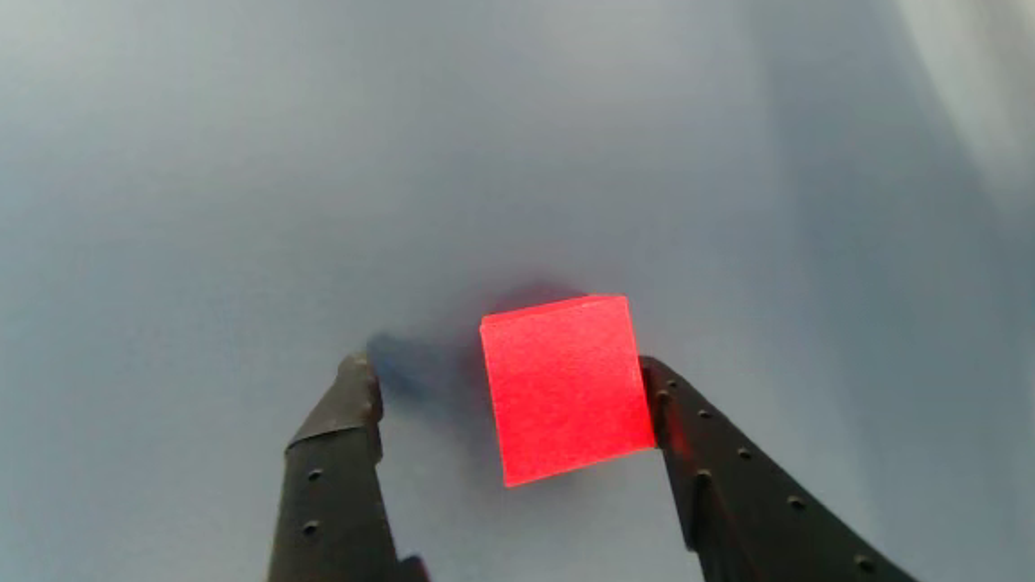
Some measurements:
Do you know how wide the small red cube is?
About 32 millimeters across.
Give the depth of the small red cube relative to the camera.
It's roughly 130 millimeters from the lens.
